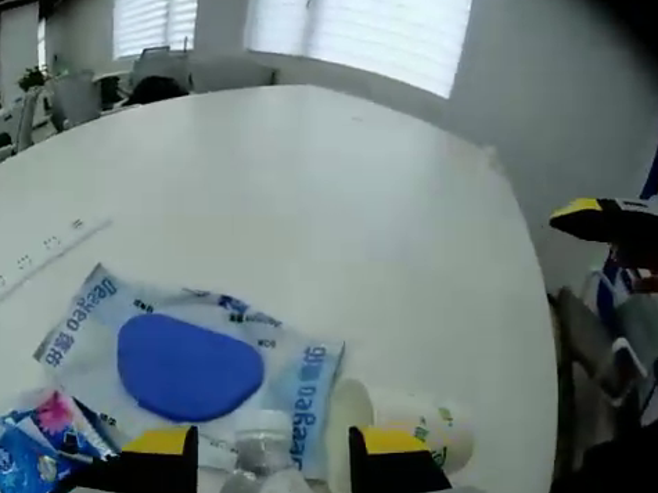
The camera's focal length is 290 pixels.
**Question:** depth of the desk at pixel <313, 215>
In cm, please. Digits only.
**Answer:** 38.2

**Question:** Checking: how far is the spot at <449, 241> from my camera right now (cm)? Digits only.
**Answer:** 41.5

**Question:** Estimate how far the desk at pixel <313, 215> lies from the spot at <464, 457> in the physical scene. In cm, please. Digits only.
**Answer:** 31.8

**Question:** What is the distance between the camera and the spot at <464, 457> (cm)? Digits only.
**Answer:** 13.7

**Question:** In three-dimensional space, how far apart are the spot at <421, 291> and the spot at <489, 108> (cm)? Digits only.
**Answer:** 188.5

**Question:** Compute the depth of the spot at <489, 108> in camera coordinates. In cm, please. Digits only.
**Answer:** 158.8

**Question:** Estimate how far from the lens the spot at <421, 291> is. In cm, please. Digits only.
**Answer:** 31.6

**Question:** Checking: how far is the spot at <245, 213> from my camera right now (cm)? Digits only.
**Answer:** 35.7

